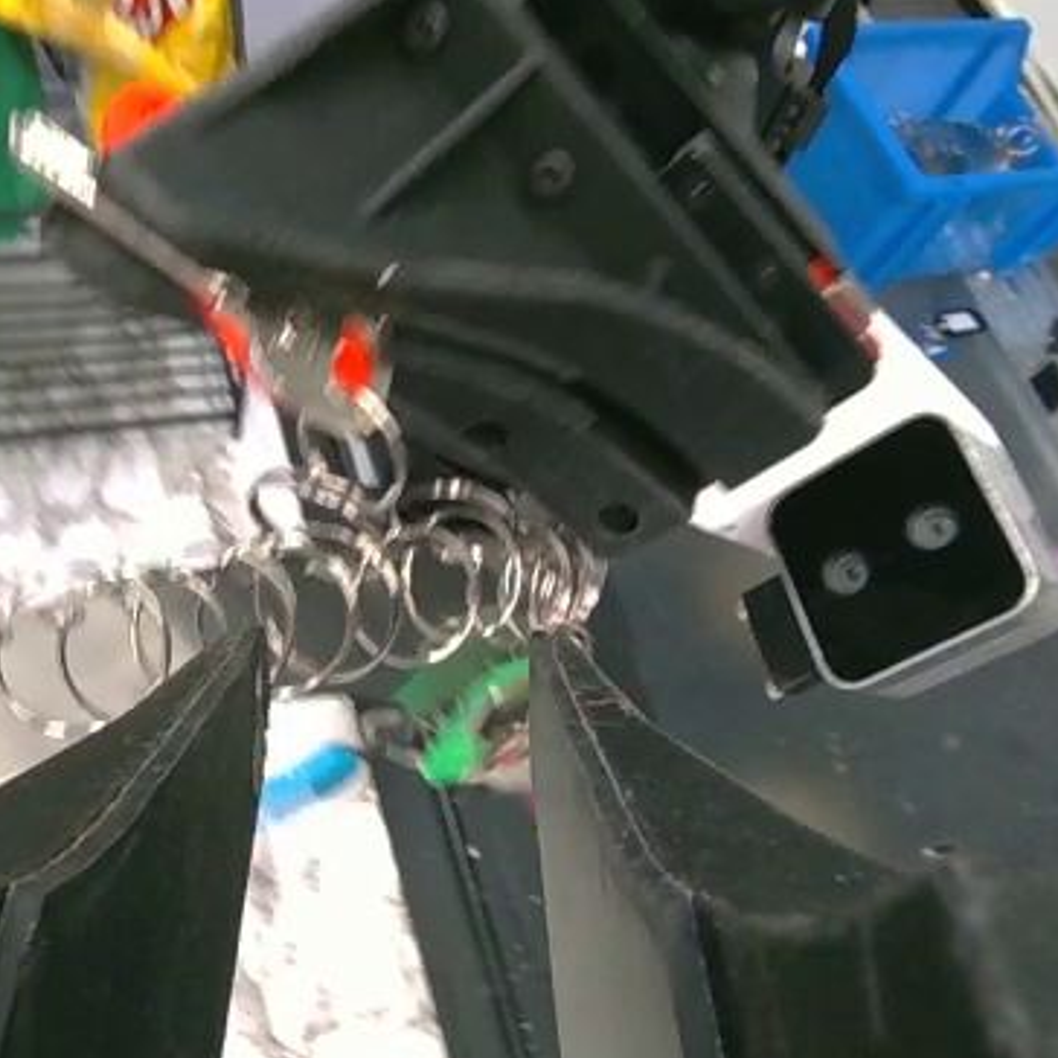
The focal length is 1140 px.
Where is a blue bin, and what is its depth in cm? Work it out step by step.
Location: (905, 222)
Edges: (946, 22), (974, 268)
Span in the image = √((974 - 946)² + (268 - 22)²) = 248 px
True span ≈ 17.6 cm
Distance = focal length × true span / span in the image = 1140 × 17.6 / 248 = 80.9 cm
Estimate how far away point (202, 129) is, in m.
0.137
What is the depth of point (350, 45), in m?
0.163
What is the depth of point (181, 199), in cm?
12.9
